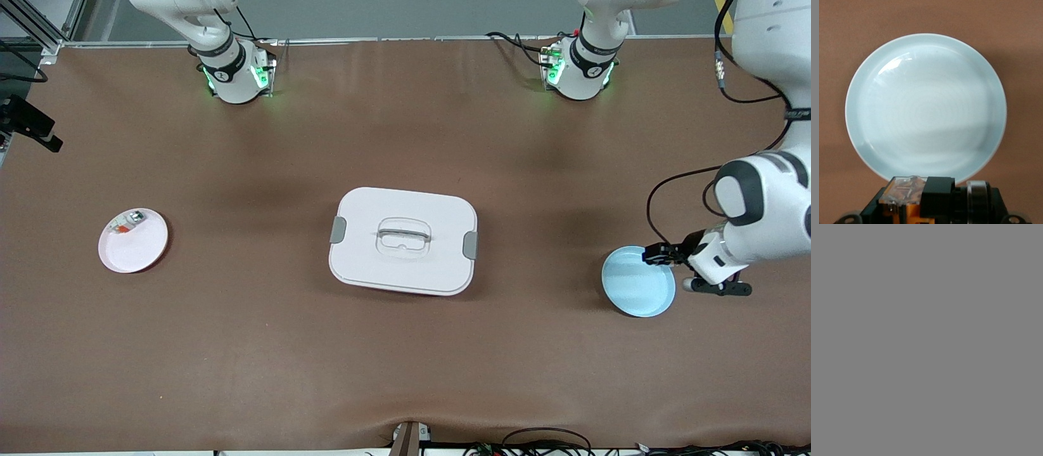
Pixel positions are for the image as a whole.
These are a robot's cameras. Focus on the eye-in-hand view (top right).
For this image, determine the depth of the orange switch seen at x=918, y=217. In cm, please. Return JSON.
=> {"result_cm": 12}
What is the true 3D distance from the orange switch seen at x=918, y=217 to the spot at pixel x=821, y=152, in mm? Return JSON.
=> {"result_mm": 208}
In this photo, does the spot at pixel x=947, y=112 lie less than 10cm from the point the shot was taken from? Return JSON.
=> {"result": false}
